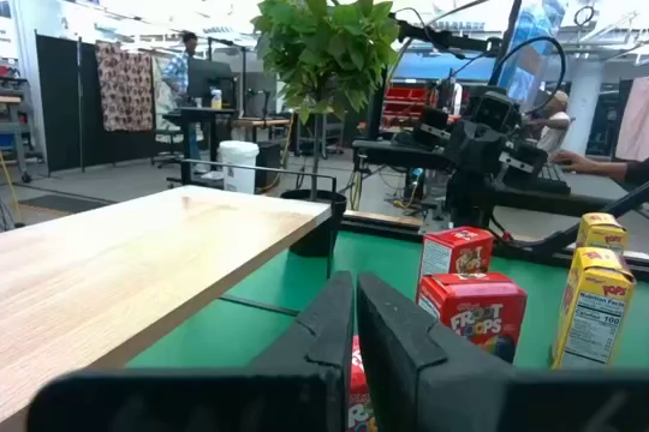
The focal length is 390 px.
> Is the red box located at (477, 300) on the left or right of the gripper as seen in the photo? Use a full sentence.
Relative to my fingers, the red box located at (477, 300) is on my right.
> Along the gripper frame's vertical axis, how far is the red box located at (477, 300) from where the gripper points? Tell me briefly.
You'd move 10.8 centimeters down.
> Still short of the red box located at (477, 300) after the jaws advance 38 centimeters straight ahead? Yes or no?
No
